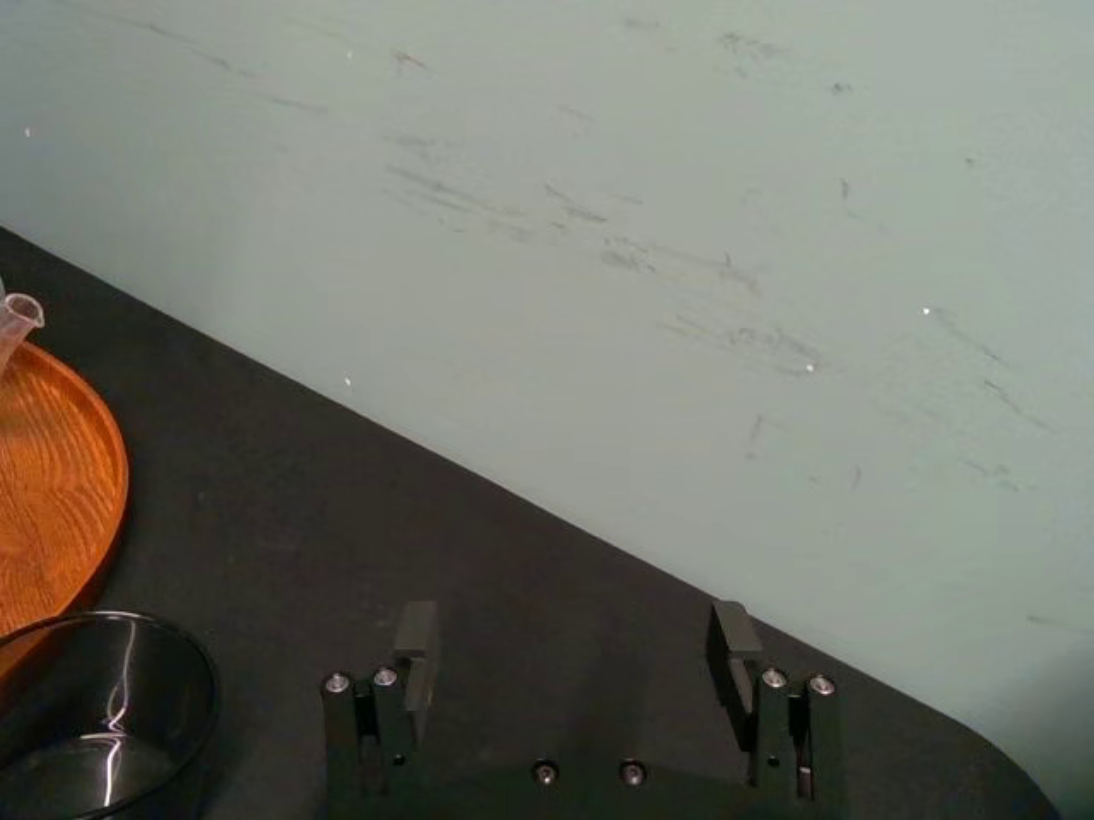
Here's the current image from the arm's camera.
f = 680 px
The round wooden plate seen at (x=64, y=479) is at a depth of 0.309 metres.
